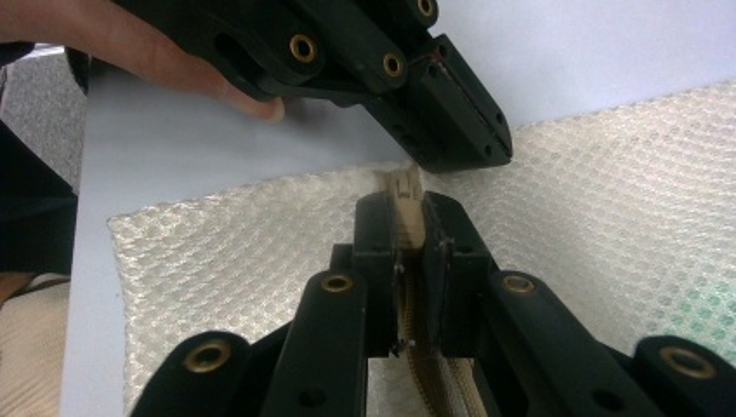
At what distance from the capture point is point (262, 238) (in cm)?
11.5

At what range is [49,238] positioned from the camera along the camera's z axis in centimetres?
27.9

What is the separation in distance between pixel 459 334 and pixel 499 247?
4.6 cm

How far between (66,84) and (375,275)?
1287mm

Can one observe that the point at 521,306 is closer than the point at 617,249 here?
Yes

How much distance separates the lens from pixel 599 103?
0.450 feet

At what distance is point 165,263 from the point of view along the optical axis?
113mm

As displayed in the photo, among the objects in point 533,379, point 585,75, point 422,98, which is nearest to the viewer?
point 533,379

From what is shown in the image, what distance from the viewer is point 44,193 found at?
31.0cm

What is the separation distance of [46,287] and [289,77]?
206 mm

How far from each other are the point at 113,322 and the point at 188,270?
0.089 feet

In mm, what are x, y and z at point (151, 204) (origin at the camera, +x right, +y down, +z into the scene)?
(-73, -1, 127)

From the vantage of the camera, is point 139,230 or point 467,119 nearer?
point 467,119

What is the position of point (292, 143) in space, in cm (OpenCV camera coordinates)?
(-2.7, -2.3, 13.4)

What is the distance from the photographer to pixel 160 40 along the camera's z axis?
0.305 ft

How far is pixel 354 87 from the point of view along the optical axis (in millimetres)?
84

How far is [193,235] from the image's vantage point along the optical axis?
11.6 centimetres
